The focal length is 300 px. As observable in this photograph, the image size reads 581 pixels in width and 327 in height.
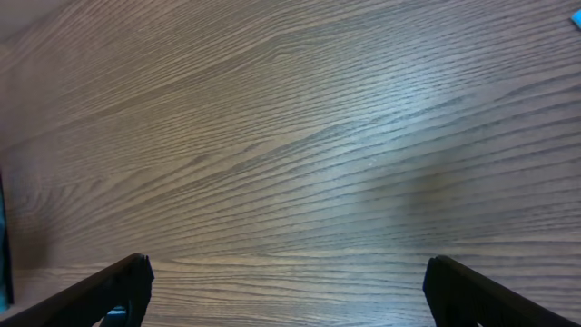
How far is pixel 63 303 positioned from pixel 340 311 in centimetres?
27.8

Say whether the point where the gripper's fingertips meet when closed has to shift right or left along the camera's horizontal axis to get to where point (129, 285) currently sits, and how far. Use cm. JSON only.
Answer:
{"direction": "left", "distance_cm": 4.4}

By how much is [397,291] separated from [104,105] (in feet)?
1.387

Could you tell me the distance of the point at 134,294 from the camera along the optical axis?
0.085m

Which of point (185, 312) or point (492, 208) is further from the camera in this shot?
point (185, 312)

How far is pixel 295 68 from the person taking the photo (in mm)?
295

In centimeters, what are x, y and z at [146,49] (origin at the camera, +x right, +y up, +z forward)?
(-17.6, 14.1, 36.6)

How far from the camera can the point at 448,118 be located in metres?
0.247

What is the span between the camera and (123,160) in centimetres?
39.2

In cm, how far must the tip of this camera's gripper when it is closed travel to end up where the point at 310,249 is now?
21.4

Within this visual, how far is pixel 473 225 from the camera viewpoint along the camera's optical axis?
24.5 centimetres

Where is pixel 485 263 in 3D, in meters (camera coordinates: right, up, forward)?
(0.164, -0.085, 0.243)

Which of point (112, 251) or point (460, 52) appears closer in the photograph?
point (460, 52)

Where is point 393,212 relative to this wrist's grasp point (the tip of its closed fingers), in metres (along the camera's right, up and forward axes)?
(0.097, -0.011, 0.173)

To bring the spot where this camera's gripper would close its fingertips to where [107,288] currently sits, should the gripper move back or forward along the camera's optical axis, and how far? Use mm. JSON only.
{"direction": "back", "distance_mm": 22}

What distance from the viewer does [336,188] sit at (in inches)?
11.28

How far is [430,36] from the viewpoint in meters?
0.248

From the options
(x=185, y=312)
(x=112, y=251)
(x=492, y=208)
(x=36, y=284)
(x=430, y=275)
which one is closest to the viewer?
(x=430, y=275)

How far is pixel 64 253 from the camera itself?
17.75 inches

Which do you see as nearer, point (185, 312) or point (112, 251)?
point (185, 312)

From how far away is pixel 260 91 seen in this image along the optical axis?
31.1cm

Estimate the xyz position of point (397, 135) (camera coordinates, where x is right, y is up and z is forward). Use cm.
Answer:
(9.8, 2.4, 26.3)

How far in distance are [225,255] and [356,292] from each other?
15.0 cm

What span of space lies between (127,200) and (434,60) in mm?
394

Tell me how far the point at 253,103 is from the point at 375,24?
0.458 feet

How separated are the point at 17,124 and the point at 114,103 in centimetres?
22.8

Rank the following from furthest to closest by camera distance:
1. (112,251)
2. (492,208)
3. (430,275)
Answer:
1. (112,251)
2. (492,208)
3. (430,275)
